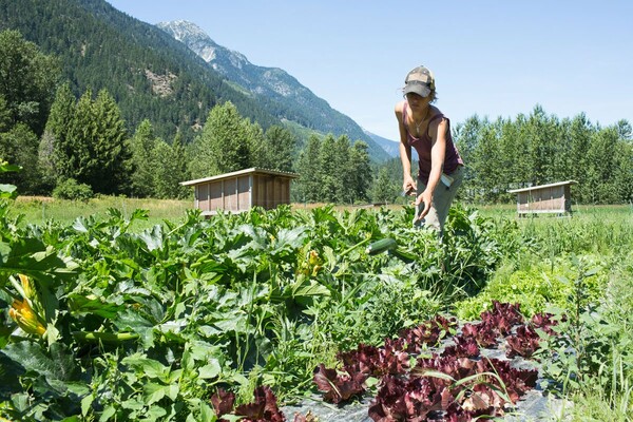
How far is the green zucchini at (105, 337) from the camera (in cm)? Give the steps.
Endpoints: (73, 335), (138, 337)
True size ~ 26.7 cm
Apparent size = sqrt((138 - 73)**2 + (337 - 335)**2) = 65 px
Focal length ~ 510 px
Distance = focal length * true size / apparent size = 510 * 26.7 / 65 = 209.5 cm
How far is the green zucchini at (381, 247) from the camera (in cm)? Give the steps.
Endpoints: (365, 251), (396, 241)
True size ~ 24.2 cm
Apparent size = sqrt((396 - 365)**2 + (251 - 241)**2) = 33 px
Distance = focal length * true size / apparent size = 510 * 24.2 / 33 = 374.0 cm
